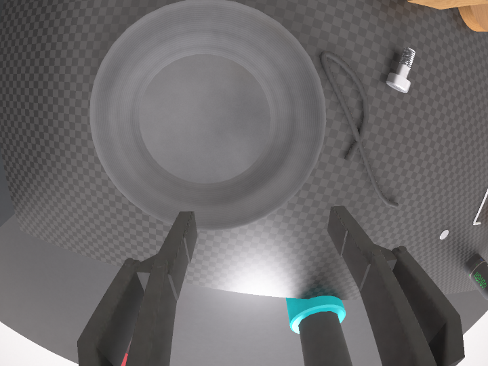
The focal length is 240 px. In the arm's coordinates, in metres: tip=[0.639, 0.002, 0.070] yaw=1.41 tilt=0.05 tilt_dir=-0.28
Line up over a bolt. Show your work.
Bolt: at (402, 72)
Where the gripper would land: (256, 167)
Offset right in the picture ≈ 0.133 m
Offset up in the picture ≈ 0.097 m
Picture right, in the arm's axes = (cos(yaw), sin(yaw)) = (cos(1.41), sin(1.41)) = (0.160, 0.987)
Picture up, in the arm's axes = (-sin(yaw), cos(yaw)) = (-0.987, 0.160)
Move = offset right × picture right + offset up × picture up = 0.133 × (0.160, 0.987) + 0.097 × (-0.987, 0.160) = (-0.074, 0.147) m
Goal = tip + move = (0.639, 0.002) + (-0.074, 0.147) = (0.565, 0.149) m
Length of the move = √((-0.074)² + 0.147²) = 0.165 m
Lined up before moving (within 0.02 m)? 0.165 ≥ 0.02, so no
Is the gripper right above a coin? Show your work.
Coin: at (444, 234)
Where the gripper would land: (256, 167)
Offset right in the picture ≈ 0.286 m
Offset up in the picture ≈ -0.112 m
Picture right, in the arm's axes = (cos(yaw), sin(yaw)) = (cos(1.41), sin(1.41)) = (0.160, 0.987)
Picture up, in the arm's axes = (-sin(yaw), cos(yaw)) = (-0.987, 0.160)
Move = offset right × picture right + offset up × picture up = 0.286 × (0.160, 0.987) + (-0.112) × (-0.987, 0.160) = (0.156, 0.264) m
Goal = tip + move = (0.639, 0.002) + (0.156, 0.264) = (0.795, 0.266) m
Length of the move = √(0.156² + 0.264²) = 0.307 m
Lined up (within 0.02 m)? 0.307 ≥ 0.02, so no
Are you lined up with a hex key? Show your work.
Hex key: at (480, 209)
Where the gripper would land: (256, 167)
Offset right in the picture ≈ 0.359 m
Offset up in the picture ≈ -0.073 m
Picture right, in the arm's axes = (cos(yaw), sin(yaw)) = (cos(1.41), sin(1.41)) = (0.160, 0.987)
Picture up, in the arm's axes = (-sin(yaw), cos(yaw)) = (-0.987, 0.160)
Move = offset right × picture right + offset up × picture up = 0.359 × (0.160, 0.987) + (-0.073) × (-0.987, 0.160) = (0.129, 0.343) m
Goal = tip + move = (0.639, 0.002) + (0.129, 0.343) = (0.768, 0.345) m
Length of the move = √(0.129² + 0.343²) = 0.366 m
Lined up (within 0.02 m)? 0.366 ≥ 0.02, so no
